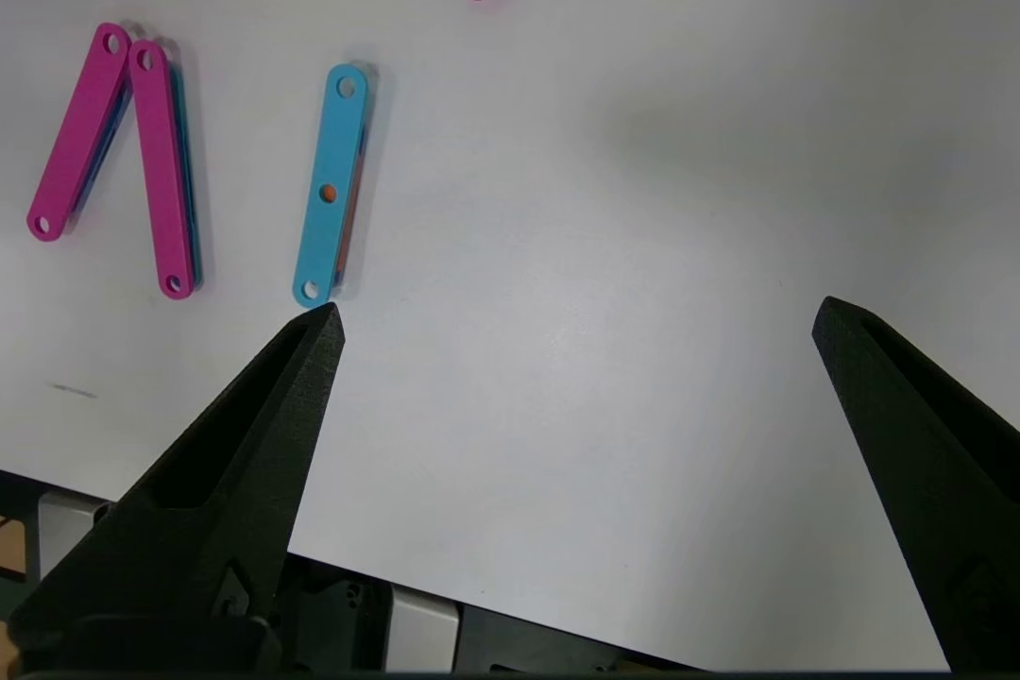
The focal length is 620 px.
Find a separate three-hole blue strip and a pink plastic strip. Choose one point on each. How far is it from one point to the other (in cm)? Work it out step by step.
Separate three-hole blue strip: at (344, 105), depth ≈ 28.6 cm
Pink plastic strip: at (146, 55), depth ≈ 30.5 cm
Gap across the image ≈ 11.0 cm
Depth gap = 30.5 − 28.6 = 1.9 cm
Distance = √(gap across the image² + depth gap²) = √(11.0² + 1.9²) = 11.2 cm
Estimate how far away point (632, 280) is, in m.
0.294
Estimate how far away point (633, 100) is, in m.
0.273
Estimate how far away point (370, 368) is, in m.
0.336
